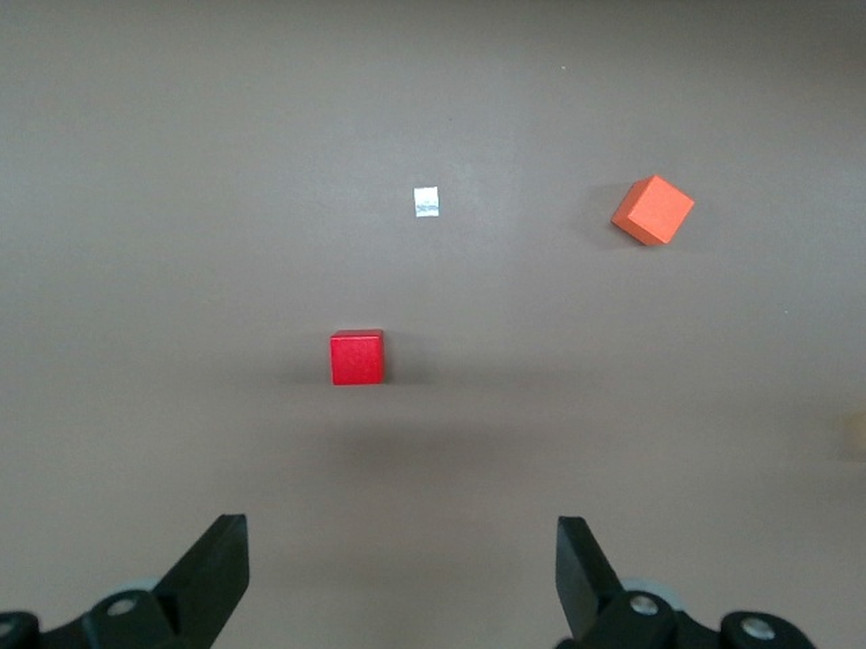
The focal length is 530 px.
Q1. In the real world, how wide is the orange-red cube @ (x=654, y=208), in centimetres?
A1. approx. 6.2 centimetres

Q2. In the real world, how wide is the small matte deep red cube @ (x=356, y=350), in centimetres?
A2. approx. 5.1 centimetres

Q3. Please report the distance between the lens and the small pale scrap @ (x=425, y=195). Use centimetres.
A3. approx. 54.7 centimetres

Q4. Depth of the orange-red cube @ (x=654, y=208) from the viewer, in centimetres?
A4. approx. 50.7 centimetres

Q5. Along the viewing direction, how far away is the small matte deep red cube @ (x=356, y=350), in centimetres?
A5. approx. 51.8 centimetres

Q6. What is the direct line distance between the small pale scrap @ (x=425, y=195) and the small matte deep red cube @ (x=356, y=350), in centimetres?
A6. approx. 17.7 centimetres

